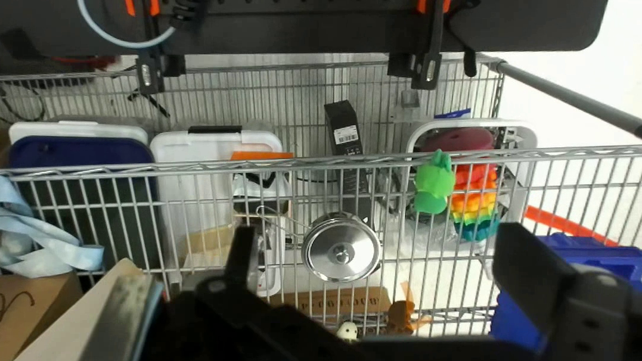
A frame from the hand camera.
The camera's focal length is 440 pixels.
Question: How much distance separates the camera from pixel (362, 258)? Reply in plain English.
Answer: Looks like 57.9 centimetres.

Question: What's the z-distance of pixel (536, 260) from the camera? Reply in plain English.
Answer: About 13.7 centimetres.

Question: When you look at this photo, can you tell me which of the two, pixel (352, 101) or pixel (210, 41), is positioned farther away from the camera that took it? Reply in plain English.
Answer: My answer is pixel (352, 101).

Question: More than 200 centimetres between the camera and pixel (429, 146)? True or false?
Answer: false

